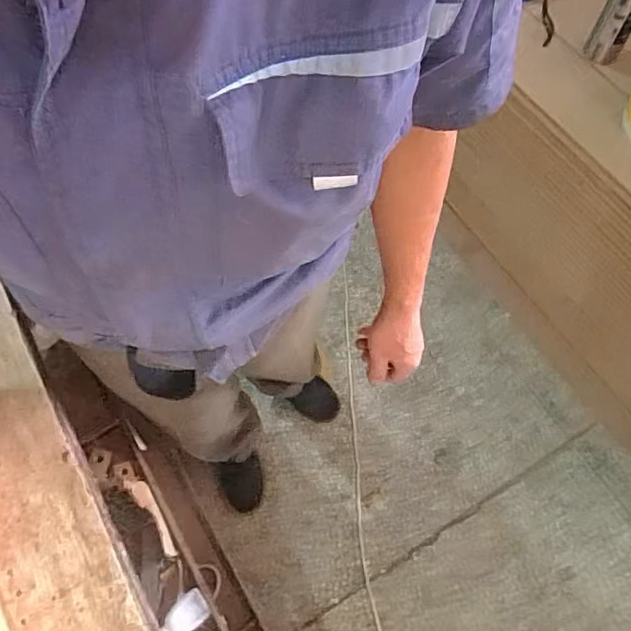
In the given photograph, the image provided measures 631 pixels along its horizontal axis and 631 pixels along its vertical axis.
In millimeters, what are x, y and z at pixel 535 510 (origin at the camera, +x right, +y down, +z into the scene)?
(554, 490, 1286)

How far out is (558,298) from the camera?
140.0 centimetres

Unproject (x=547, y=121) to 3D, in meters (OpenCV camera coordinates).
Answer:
(0.531, -0.442, 1.131)

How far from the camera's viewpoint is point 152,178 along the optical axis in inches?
10.29

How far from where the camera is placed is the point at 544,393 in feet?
4.63

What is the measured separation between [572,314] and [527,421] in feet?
1.04

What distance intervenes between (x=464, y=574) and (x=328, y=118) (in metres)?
1.25

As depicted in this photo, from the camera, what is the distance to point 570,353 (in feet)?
4.63

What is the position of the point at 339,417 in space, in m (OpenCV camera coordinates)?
(0.066, 0.275, 1.394)

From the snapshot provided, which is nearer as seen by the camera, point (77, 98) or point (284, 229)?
point (77, 98)

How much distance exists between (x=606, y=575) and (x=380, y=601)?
55.0 centimetres

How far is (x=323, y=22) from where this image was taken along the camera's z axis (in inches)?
9.06

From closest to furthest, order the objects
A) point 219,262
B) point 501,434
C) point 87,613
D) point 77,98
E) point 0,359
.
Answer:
point 77,98 → point 219,262 → point 87,613 → point 0,359 → point 501,434

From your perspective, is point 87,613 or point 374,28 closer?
point 374,28

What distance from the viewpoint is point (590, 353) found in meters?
1.36

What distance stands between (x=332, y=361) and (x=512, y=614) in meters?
0.74

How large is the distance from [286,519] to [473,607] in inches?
18.97

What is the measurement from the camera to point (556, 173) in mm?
1178

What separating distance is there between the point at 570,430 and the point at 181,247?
134.0cm

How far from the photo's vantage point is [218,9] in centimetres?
20.0

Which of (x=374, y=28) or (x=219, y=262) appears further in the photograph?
(x=219, y=262)

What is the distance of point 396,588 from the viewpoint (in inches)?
47.75

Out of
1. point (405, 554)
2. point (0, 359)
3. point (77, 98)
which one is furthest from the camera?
point (405, 554)
